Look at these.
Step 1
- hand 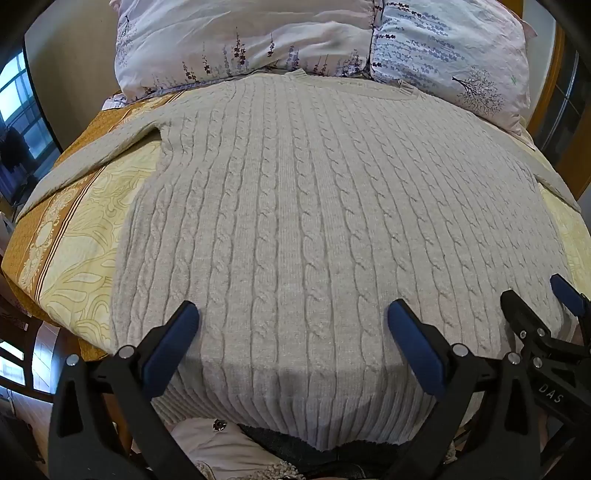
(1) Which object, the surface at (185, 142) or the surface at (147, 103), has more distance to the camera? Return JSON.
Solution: {"answer": "surface at (147, 103)"}
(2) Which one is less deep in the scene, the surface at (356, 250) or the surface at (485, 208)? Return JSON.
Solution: {"answer": "surface at (356, 250)"}
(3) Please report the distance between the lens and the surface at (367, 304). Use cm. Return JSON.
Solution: {"answer_cm": 10.7}
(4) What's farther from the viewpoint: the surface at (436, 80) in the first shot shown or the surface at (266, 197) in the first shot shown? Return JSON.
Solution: {"answer": "surface at (436, 80) in the first shot shown"}
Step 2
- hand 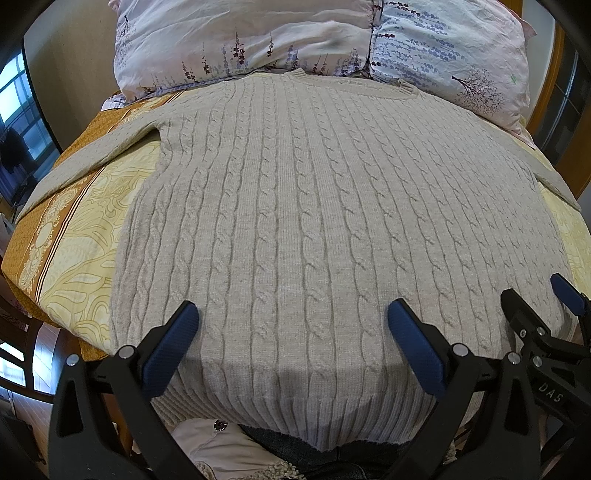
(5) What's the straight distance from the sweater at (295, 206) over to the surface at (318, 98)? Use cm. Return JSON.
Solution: {"answer_cm": 19.1}
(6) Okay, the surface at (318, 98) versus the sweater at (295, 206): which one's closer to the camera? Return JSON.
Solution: {"answer": "sweater at (295, 206)"}
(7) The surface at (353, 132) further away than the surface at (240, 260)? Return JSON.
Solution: {"answer": true}
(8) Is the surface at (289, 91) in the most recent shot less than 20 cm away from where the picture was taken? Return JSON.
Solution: {"answer": false}
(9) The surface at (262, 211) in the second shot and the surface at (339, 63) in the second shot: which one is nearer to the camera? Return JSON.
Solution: {"answer": "surface at (262, 211) in the second shot"}
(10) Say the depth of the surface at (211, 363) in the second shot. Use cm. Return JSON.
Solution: {"answer_cm": 8.9}
